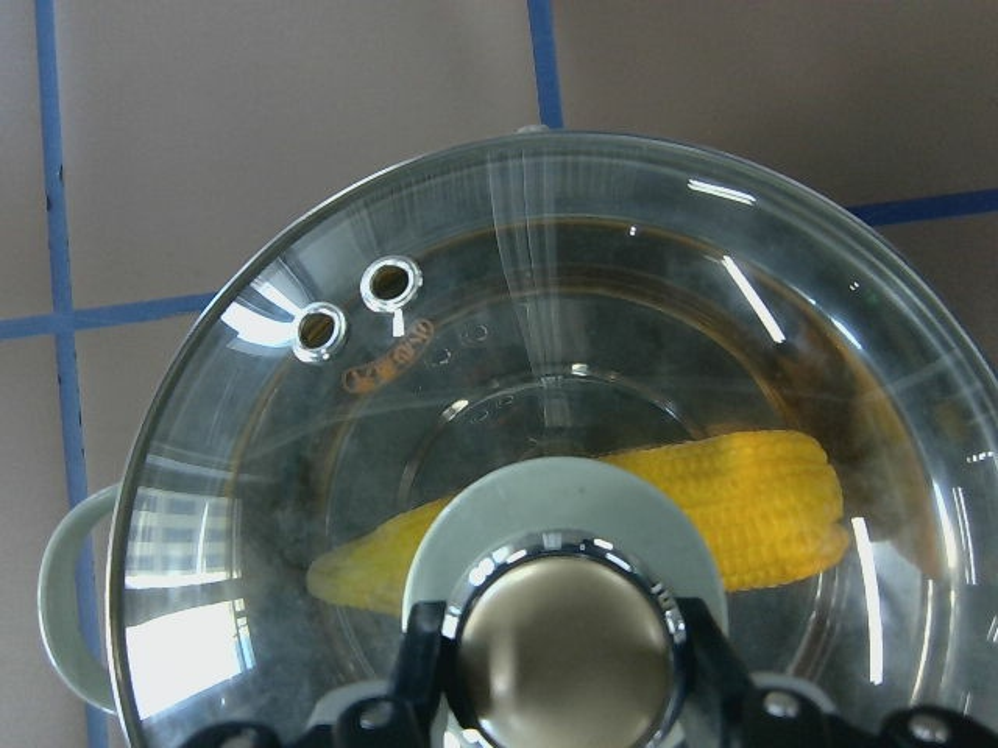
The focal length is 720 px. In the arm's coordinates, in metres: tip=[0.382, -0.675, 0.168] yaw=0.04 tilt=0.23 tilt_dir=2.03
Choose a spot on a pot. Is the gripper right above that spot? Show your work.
Pot: at (504, 303)
Where the gripper would land: (557, 639)
Error right in the image ≈ -0.015 m
Error up in the image ≈ 0.089 m
Image right, in the arm's axes = (cos(yaw), sin(yaw)) = (cos(0.04), sin(0.04)) = (0.999, 0.040)
Image up, in the arm's axes = (-sin(yaw), cos(yaw)) = (-0.040, 0.999)
Move = error right × image right + error up × image up = -0.015 × (0.999, 0.040) + 0.089 × (-0.040, 0.999) = (-0.019, 0.088) m
New position = tip + move = (0.382, -0.675) + (-0.019, 0.088) = (0.363, -0.587) m
Length of the move = √((-0.019)² + 0.088²) = 0.090 m
Lined up (within 0.02 m)? 0.090 ≥ 0.02, so no
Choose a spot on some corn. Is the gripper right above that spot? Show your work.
Corn: at (760, 494)
Where the gripper would land: (557, 639)
Error right in the image ≈ 0.059 m
Error up in the image ≈ 0.029 m
Image right, in the arm's axes = (cos(yaw), sin(yaw)) = (cos(0.04), sin(0.04)) = (0.999, 0.040)
Image up, in the arm's axes = (-sin(yaw), cos(yaw)) = (-0.040, 0.999)
Move = error right × image right + error up × image up = 0.059 × (0.999, 0.040) + 0.029 × (-0.040, 0.999) = (0.058, 0.031) m
New position = tip + move = (0.382, -0.675) + (0.058, 0.031) = (0.440, -0.644) m
Length of the move = √(0.058² + 0.031²) = 0.066 m
Lined up (within 0.02 m)? 0.066 ≥ 0.02, so no
